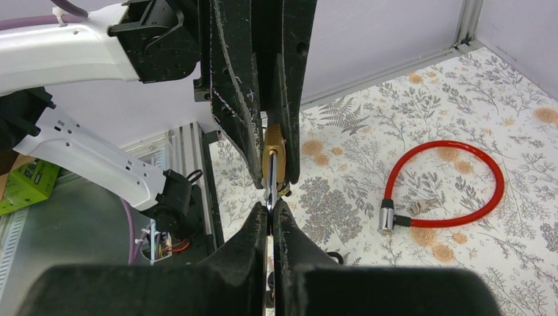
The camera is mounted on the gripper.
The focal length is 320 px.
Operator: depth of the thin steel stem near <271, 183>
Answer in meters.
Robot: The depth is 0.160 m.
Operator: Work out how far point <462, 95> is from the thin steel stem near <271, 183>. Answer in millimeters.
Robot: Close to 684 mm.
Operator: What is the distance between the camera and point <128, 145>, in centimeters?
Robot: Around 83.4 cm.
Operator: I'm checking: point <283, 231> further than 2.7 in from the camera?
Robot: Yes
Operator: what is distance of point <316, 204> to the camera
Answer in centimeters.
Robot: Point <316, 204> sits about 60.6 cm away.
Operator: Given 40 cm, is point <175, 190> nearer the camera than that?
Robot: No
